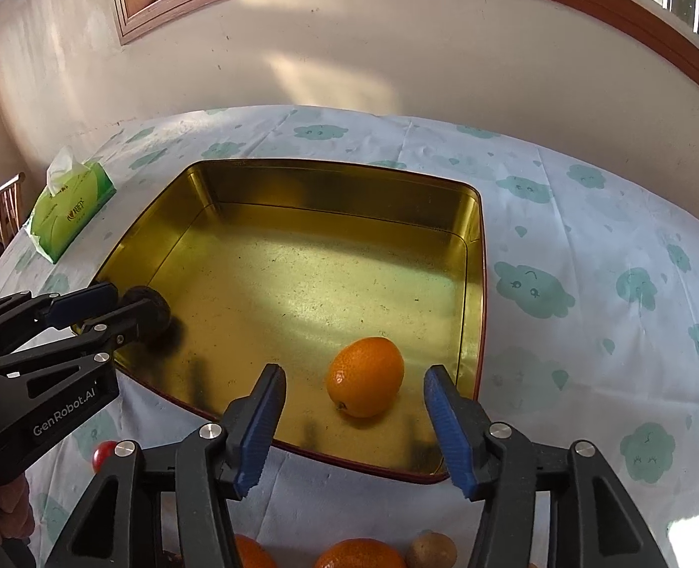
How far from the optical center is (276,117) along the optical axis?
15.01 inches

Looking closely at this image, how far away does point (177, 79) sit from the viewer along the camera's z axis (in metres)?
0.53

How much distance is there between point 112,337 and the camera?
11.2 cm

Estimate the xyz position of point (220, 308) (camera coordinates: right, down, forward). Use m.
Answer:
(-0.088, 0.016, 0.197)

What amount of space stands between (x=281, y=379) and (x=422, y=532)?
0.10 meters

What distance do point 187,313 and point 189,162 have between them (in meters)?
0.24

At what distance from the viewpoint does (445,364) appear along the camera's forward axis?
6.52 inches

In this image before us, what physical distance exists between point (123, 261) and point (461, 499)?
0.26m

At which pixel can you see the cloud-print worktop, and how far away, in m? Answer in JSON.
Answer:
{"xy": [605, 303], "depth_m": 0.178}

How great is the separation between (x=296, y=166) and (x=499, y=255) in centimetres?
16.6

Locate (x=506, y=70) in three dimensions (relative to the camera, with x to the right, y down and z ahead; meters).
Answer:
(0.234, -0.326, 0.338)

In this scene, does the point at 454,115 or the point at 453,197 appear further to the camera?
the point at 454,115

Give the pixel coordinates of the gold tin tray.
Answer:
[476, 263]

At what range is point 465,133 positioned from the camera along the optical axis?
1.101ft

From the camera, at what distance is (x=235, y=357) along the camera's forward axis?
17.5cm

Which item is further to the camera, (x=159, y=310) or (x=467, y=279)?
(x=467, y=279)

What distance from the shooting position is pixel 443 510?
0.382 feet

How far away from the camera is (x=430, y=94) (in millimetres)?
421

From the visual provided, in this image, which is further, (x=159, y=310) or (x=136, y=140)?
(x=136, y=140)
